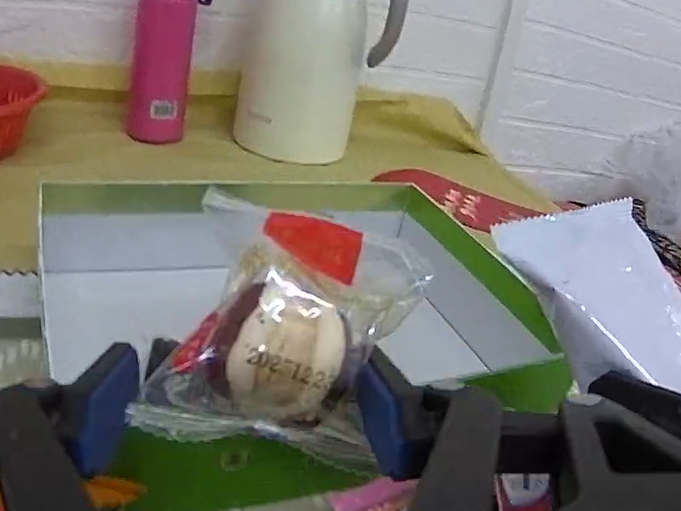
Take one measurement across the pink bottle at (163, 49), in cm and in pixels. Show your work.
Real span ≈ 6.1 cm
Edges: (134, 43), (191, 55)
Span in the image = sqrt((191 - 134)^2 + (55 - 43)^2) = 58 px
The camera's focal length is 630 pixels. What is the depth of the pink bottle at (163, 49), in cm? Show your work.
Distance = focal length * real span / span in the image = 630 * 6.1 / 58 = 66.3 cm
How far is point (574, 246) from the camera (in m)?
0.200
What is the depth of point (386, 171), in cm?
69.9
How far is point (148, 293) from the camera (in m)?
0.410
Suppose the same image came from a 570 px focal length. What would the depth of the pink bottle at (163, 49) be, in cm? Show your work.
Distance = focal length * real span / span in the image = 570 * 6.1 / 58 = 59.9 cm
